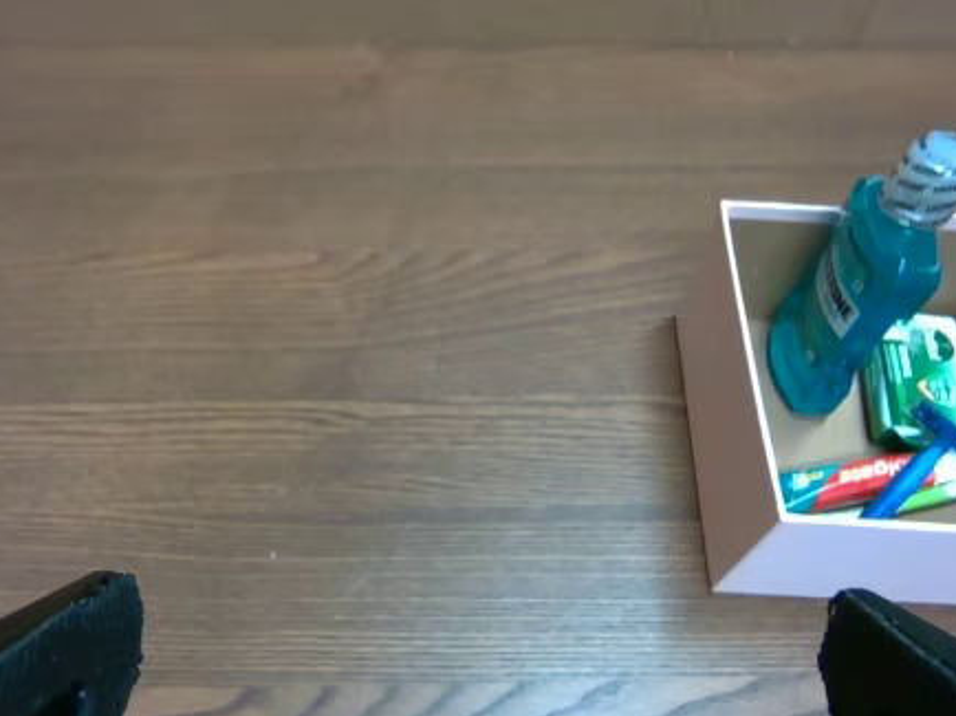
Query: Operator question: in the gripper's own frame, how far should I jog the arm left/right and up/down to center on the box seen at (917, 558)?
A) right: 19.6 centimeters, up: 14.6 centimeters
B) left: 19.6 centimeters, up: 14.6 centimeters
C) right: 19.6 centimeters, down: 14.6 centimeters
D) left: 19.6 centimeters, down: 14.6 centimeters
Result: C
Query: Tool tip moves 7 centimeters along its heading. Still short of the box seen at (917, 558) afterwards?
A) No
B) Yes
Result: B
